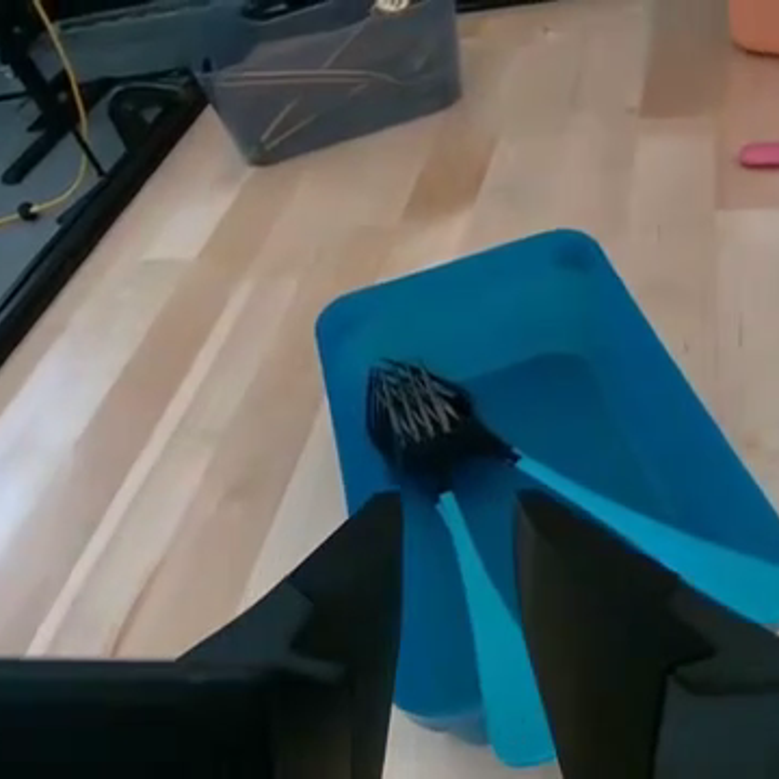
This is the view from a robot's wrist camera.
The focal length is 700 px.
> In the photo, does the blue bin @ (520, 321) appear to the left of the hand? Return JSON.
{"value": false}
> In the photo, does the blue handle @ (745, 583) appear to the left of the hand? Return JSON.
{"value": false}
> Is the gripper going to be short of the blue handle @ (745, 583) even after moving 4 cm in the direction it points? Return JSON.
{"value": true}
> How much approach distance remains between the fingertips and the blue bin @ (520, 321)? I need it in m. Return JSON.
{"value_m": 0.230}
